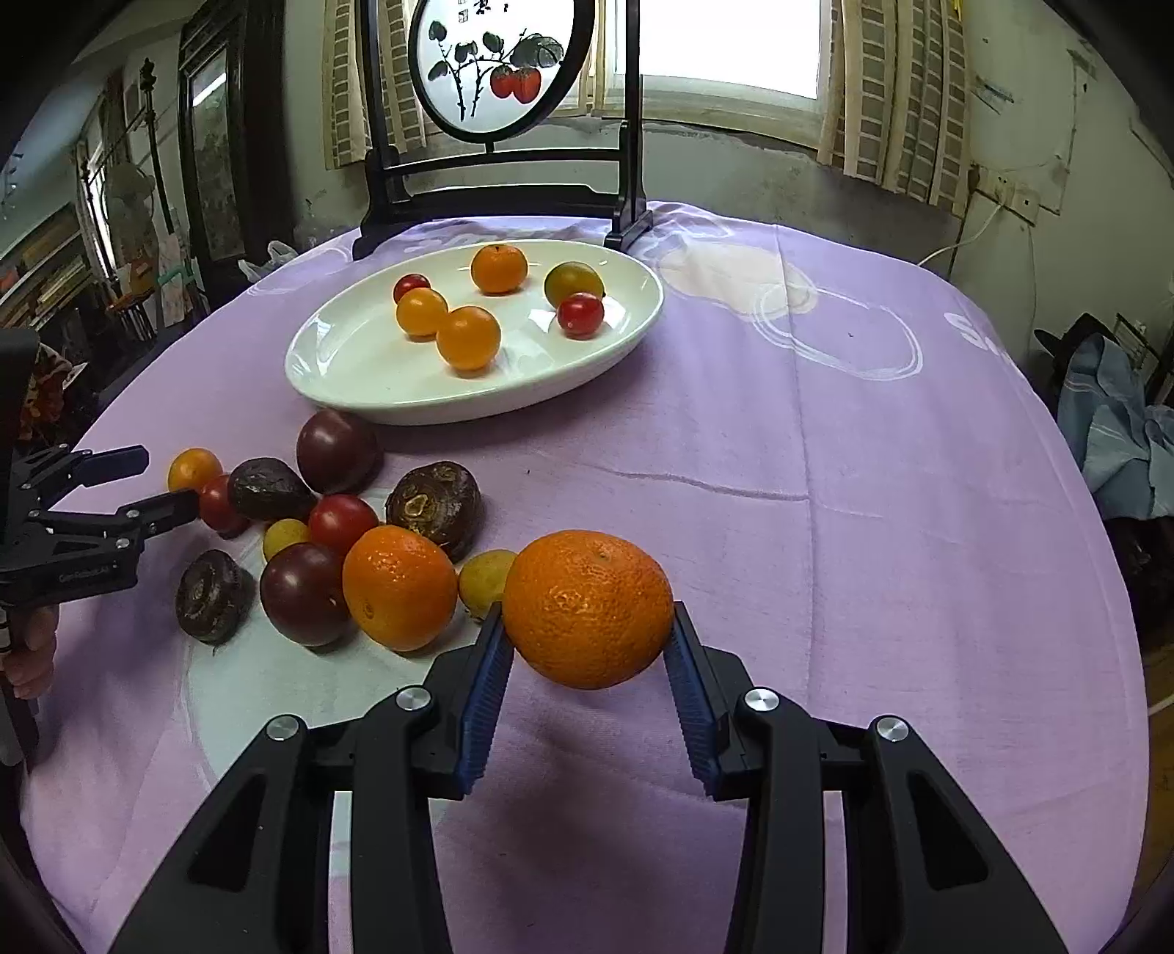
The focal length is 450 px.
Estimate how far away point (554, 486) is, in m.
0.204
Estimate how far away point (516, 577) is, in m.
0.113
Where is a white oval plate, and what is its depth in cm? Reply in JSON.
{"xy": [352, 382], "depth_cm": 25.5}
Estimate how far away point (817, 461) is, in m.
0.212
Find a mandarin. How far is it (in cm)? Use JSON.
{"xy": [587, 609], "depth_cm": 10.2}
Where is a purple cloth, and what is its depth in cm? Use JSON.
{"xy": [843, 456], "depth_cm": 21.3}
